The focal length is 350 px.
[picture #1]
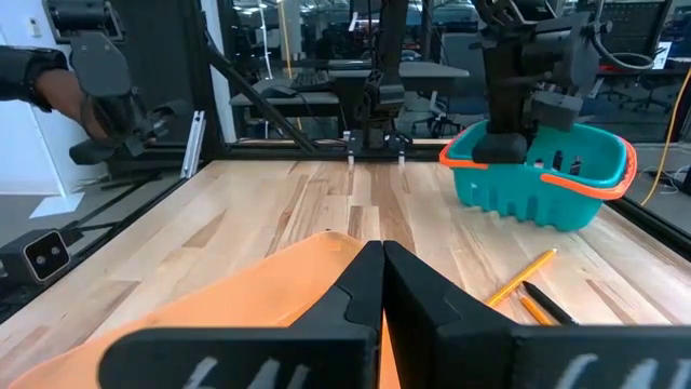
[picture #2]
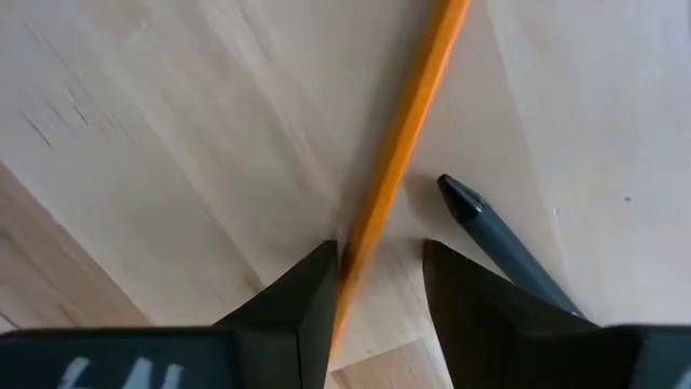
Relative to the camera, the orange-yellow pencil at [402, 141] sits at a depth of 90 millimetres.
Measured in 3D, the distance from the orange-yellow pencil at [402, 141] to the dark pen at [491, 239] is 38 millimetres.
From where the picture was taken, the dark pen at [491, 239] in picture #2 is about 97 millimetres away.
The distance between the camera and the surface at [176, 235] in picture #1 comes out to 470 millimetres.
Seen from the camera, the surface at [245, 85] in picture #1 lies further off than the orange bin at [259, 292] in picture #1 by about 369 millimetres.
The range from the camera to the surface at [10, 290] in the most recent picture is 109 millimetres.
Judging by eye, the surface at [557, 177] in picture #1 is 431 millimetres from the camera.
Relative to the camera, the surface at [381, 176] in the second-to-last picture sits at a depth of 661 millimetres.
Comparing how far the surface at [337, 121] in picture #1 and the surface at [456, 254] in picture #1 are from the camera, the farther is the surface at [337, 121] in picture #1.
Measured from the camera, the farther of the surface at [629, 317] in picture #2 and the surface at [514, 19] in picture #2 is the surface at [629, 317] in picture #2.
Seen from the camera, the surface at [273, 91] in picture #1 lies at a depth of 1118 millimetres.
